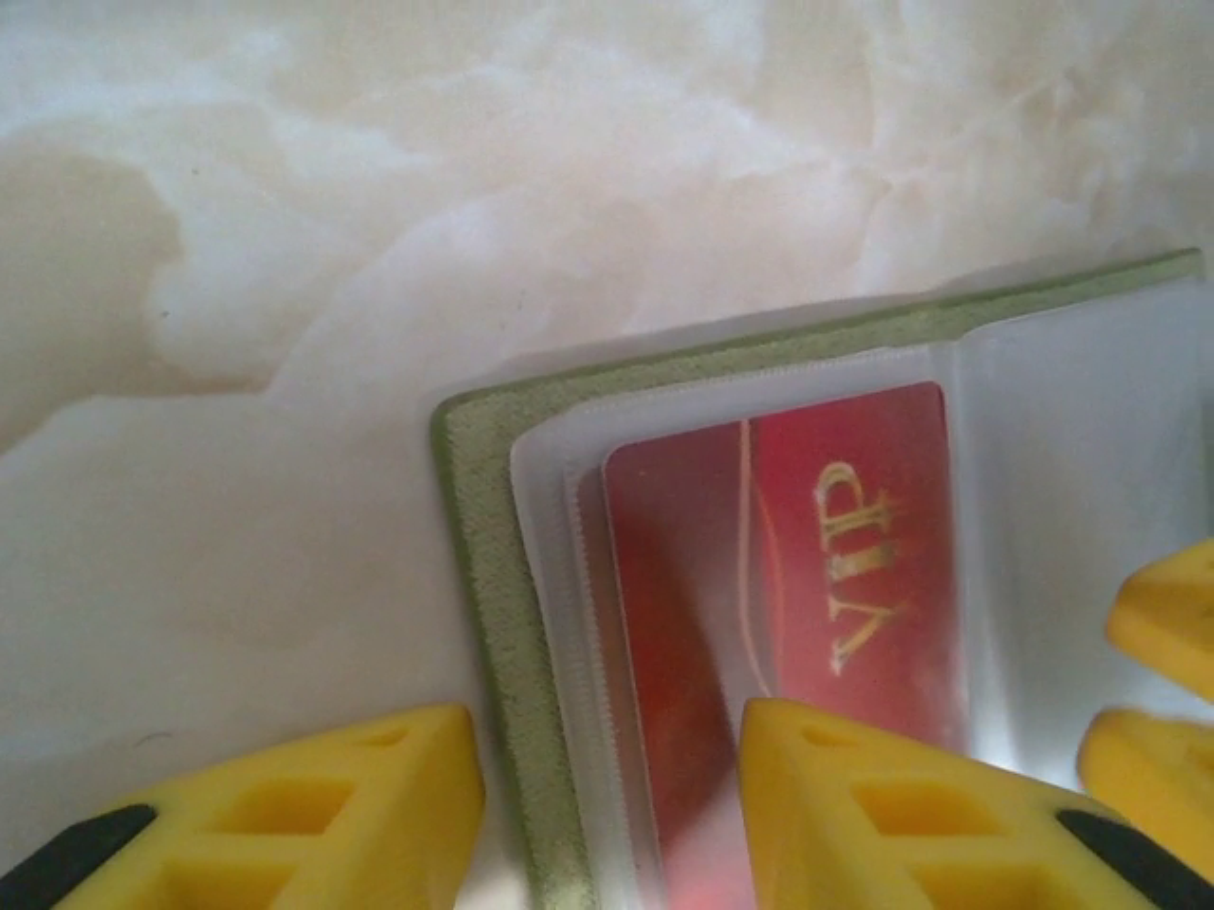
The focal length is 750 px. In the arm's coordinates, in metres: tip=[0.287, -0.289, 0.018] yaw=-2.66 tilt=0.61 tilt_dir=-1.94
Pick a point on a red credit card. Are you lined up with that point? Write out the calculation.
Red credit card: pixel (797, 550)
Where the gripper would land, going straight down: (597, 730)
Gap right in the picture ≈ 0.030 m
Gap up in the picture ≈ 0.020 m
Picture right, in the arm's axes = (cos(yaw), sin(yaw)) = (cos(-2.66), sin(-2.66)) = (-0.886, -0.463)
Picture up, in the arm's axes = (-sin(yaw), cos(yaw)) = (0.463, -0.886)
Move = gap right × picture right + gap up × picture up = 0.030 × (-0.886, -0.463) + 0.020 × (0.463, -0.886) = (-0.017, -0.032) m
New position = tip + move = (0.287, -0.289) + (-0.017, -0.032) = (0.270, -0.321) m
Distance to move = √((-0.017)² + (-0.032)²) = 0.036 m
Lined up (within 0.02 m)? 0.036 ≥ 0.02, so no
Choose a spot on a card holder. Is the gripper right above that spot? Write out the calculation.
Card holder: pixel (486, 569)
Where the gripper would land, going straight down: (597, 730)
Gap right in the picture ≈ -0.013 m
Gap up in the picture ≈ 0.020 m
Picture right, in the arm's axes = (cos(yaw), sin(yaw)) = (cos(-2.66), sin(-2.66)) = (-0.886, -0.463)
Picture up, in the arm's axes = (-sin(yaw), cos(yaw)) = (0.463, -0.886)
Move = gap right × picture right + gap up × picture up = -0.013 × (-0.886, -0.463) + 0.020 × (0.463, -0.886) = (0.021, -0.012) m
New position = tip + move = (0.287, -0.289) + (0.021, -0.012) = (0.308, -0.301) m
Distance to move = √(0.021² + (-0.012)²) = 0.024 m
Lined up (within 0.02 m)? 0.024 ≥ 0.02, so no
